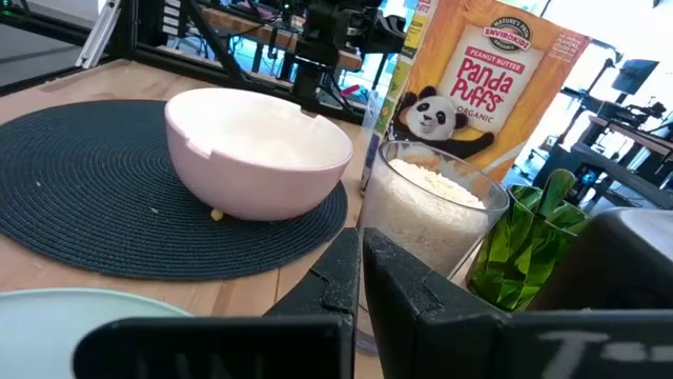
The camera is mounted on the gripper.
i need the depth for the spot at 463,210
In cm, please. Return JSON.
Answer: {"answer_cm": 17.5}
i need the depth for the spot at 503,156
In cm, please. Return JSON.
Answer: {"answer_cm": 43.4}
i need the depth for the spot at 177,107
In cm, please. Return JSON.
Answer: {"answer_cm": 32.0}
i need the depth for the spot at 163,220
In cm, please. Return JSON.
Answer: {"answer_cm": 31.1}
